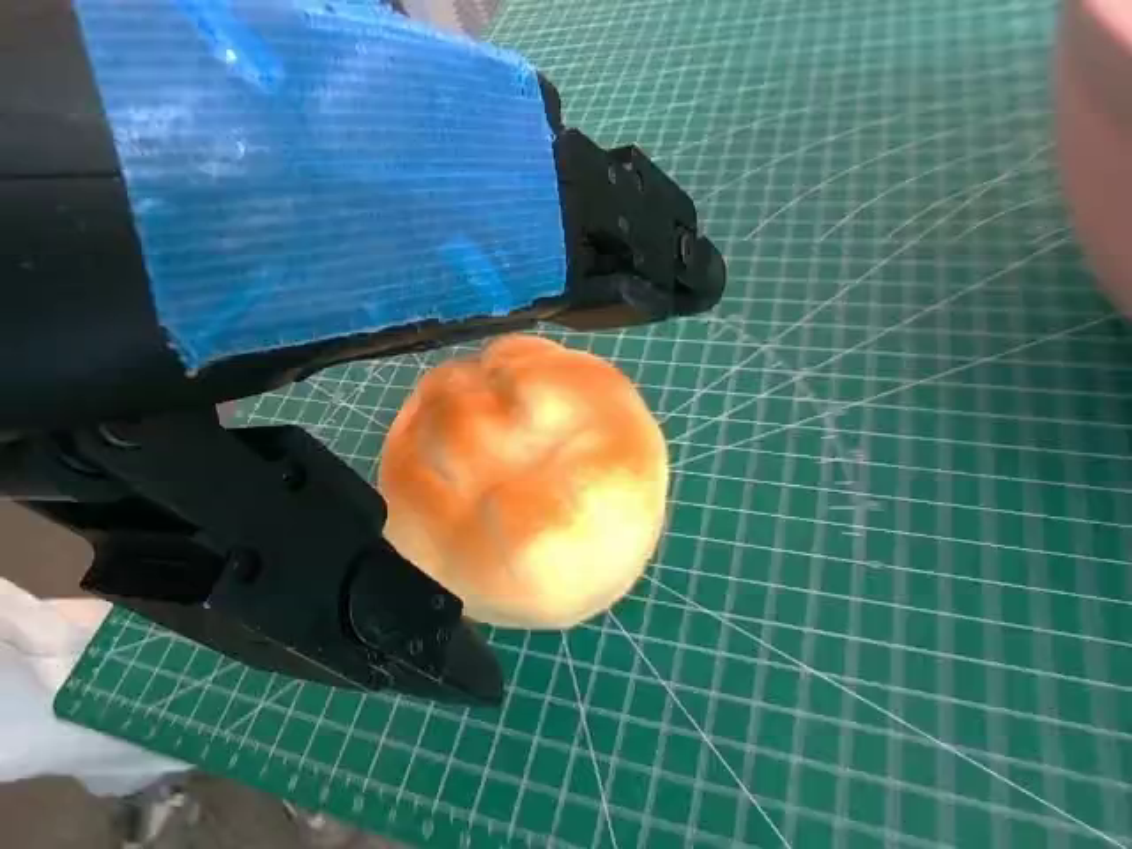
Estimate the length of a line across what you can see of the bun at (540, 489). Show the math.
True span ≈ 7.4 cm
Opposite edges: (422, 377), (635, 579)
Span in pixels = √((635 - 422)² + (579 - 377)²) = 294 px
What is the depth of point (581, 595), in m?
0.15
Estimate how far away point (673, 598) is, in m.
0.17
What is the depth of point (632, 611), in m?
0.17
